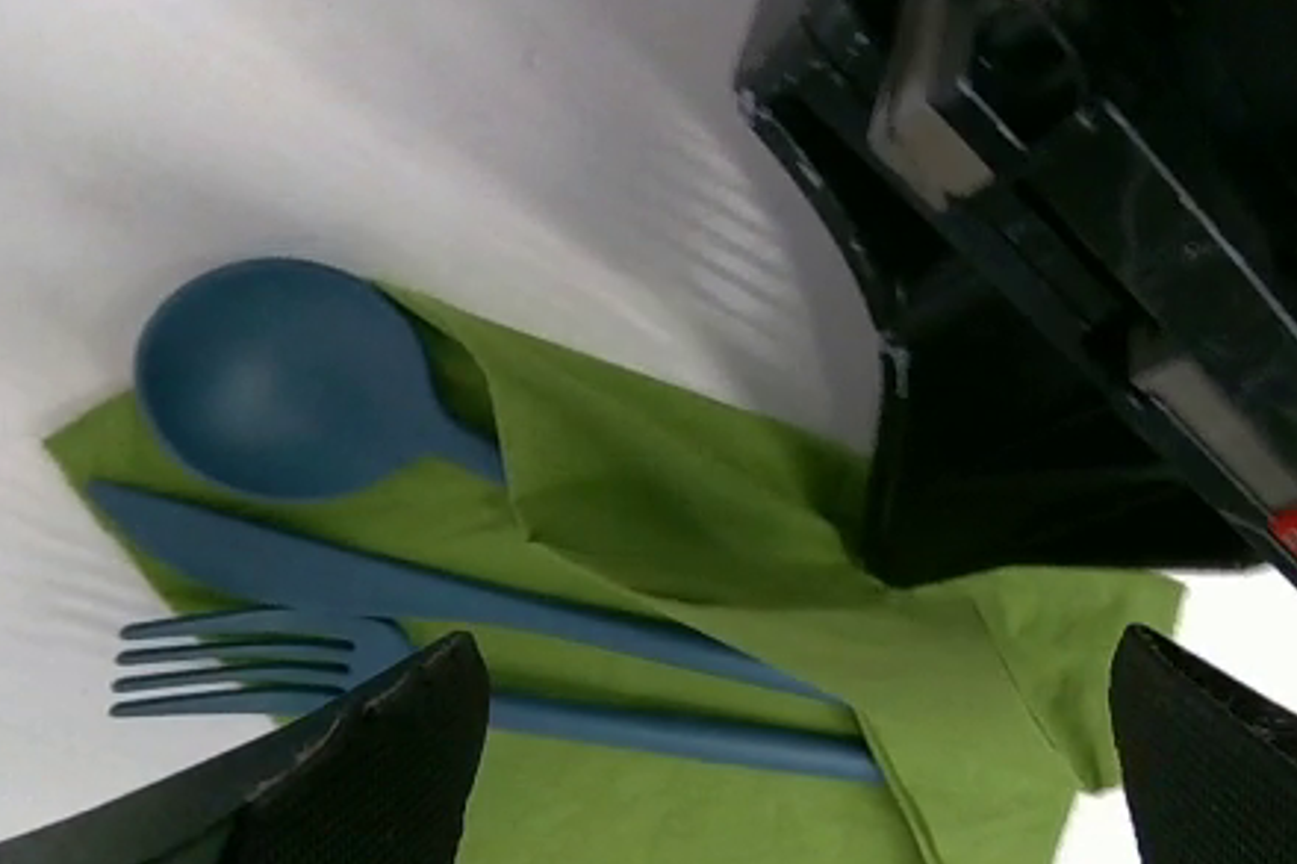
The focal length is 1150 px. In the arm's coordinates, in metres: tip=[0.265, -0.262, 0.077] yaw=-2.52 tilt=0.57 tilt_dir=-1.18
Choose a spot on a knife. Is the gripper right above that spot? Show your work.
Knife: at (249, 561)
Going straight down, the gripper lands at: (741, 500)
Error right in the picture ~ -0.084 m
Error up in the picture ~ -0.005 m
Picture right, in the arm's axes = (cos(yaw), sin(yaw)) = (cos(-2.52), sin(-2.52)) = (-0.813, -0.582)
Picture up, in the arm's axes = (-sin(yaw), cos(yaw)) = (0.582, -0.813)
Move = error right * picture right + error up * picture up = -0.084 * (-0.813, -0.582) + (-0.005) * (0.582, -0.813) = (0.065, 0.053) m
Target = tip + move = (0.265, -0.262) + (0.065, 0.053) = (0.330, -0.209) m
Length of the move = sqrt(0.065**2 + 0.053**2) = 0.084 m
Lined up (within 0.02 m)? 0.084 >= 0.02, so no
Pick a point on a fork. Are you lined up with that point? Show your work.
Fork: at (260, 659)
Going straight down, the gripper lands at: (741, 500)
Error right in the picture ~ -0.086 m
Error up in the picture ~ -0.023 m
Picture right, in the arm's axes = (cos(yaw), sin(yaw)) = (cos(-2.52), sin(-2.52)) = (-0.813, -0.582)
Picture up, in the arm's axes = (-sin(yaw), cos(yaw)) = (0.582, -0.813)
Move = error right * picture right + error up * picture up = -0.086 * (-0.813, -0.582) + (-0.023) * (0.582, -0.813) = (0.057, 0.069) m
Target = tip + move = (0.265, -0.262) + (0.057, 0.069) = (0.322, -0.193) m
Length of the move = sqrt(0.057**2 + 0.069**2) = 0.089 m
Lined up (within 0.02 m)? 0.089 >= 0.02, so no
